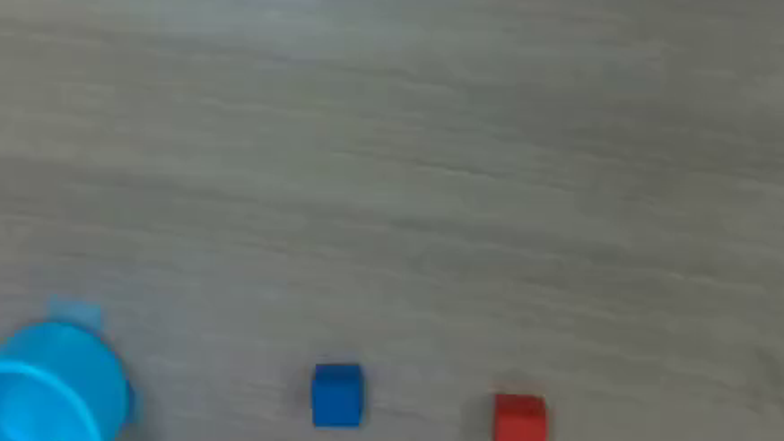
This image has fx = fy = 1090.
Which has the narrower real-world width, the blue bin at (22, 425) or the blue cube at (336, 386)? blue cube
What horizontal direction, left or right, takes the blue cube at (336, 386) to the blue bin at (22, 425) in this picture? left
